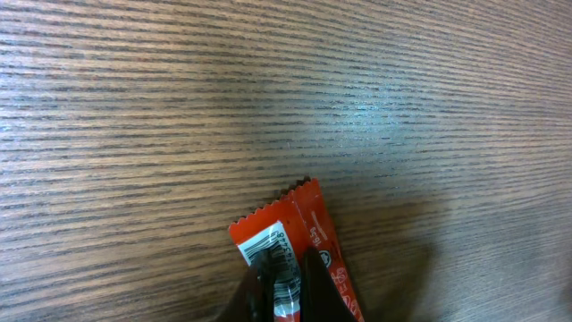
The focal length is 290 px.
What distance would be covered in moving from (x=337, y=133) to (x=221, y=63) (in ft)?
0.147

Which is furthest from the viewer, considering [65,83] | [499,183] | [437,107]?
[499,183]

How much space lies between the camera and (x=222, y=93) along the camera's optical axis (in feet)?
0.270

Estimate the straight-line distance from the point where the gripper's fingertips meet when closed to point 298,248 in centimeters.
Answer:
0.8

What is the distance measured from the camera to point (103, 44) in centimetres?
6.8

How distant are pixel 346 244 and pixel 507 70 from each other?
0.363ft

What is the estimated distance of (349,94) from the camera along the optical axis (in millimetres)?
100

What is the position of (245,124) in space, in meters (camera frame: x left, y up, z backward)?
(0.012, 0.011, -0.087)

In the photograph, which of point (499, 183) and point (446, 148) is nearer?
point (446, 148)

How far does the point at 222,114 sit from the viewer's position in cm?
8.3

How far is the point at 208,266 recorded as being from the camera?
0.091 meters

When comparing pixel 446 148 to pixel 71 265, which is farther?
pixel 446 148

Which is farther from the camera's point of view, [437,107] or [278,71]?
[437,107]

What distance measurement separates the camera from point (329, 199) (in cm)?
10.5

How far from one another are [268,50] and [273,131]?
0.078 ft

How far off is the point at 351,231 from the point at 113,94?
0.299 ft

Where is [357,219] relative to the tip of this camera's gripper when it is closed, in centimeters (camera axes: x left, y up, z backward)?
(-2.8, 1.1, -1.8)

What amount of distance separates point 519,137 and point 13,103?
0.656 feet

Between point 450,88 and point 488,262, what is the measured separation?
0.107 metres

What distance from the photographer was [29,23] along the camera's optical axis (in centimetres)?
6.2

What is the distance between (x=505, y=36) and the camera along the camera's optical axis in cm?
12.8

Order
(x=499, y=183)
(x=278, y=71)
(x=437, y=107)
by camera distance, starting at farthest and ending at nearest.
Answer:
(x=499, y=183) → (x=437, y=107) → (x=278, y=71)

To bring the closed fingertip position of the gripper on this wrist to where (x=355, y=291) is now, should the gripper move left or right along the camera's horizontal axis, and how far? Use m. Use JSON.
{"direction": "right", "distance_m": 0.030}

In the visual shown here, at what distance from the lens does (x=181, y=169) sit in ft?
0.269

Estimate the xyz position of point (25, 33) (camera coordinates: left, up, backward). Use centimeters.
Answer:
(5.7, 2.8, -6.2)

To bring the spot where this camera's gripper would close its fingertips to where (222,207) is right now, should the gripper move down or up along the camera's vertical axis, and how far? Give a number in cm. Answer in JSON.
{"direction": "up", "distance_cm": 2.0}

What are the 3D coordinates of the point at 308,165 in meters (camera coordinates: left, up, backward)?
(-0.007, -0.001, -0.099)
